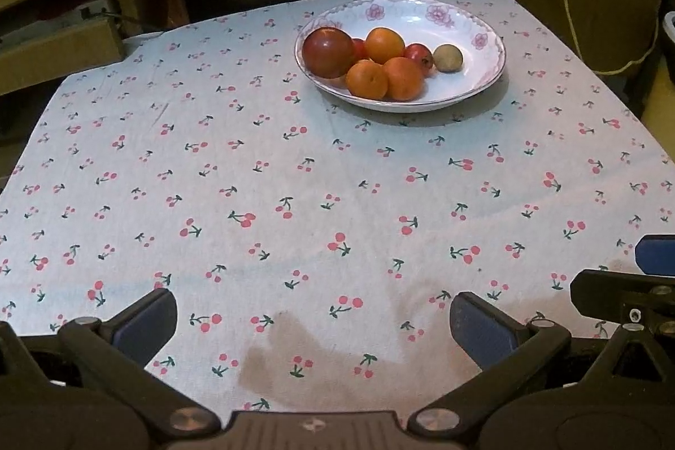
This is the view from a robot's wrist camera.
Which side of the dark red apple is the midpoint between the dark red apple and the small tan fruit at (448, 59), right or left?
right
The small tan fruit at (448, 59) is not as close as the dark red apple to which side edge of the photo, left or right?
left
